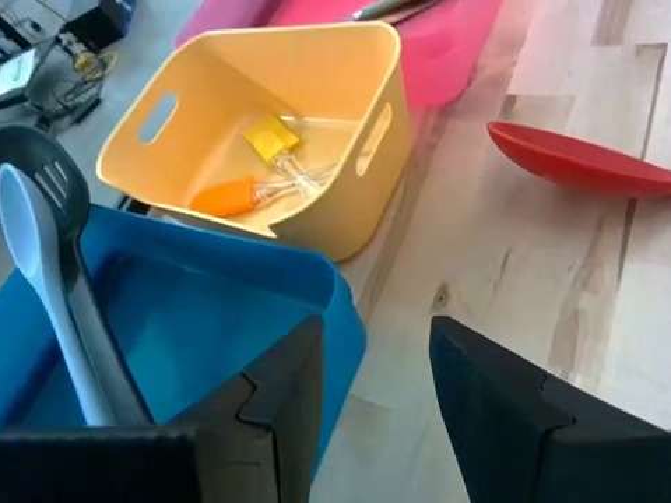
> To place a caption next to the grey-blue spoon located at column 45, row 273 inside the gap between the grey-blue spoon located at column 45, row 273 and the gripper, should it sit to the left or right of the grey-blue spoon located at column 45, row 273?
right
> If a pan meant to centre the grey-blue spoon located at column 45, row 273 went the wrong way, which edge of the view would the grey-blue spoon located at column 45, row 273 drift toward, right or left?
left
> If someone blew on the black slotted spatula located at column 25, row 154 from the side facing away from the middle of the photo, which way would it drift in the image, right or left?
right
